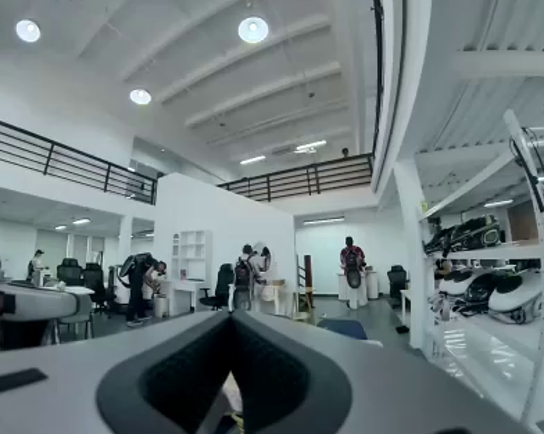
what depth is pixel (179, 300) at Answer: 4.47 m
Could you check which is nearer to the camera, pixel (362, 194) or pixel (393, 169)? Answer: Pixel (393, 169)
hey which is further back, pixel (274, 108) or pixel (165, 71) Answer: Pixel (274, 108)
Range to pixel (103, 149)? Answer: 4.21 m
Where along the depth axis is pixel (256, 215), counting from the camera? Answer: 4.50 m
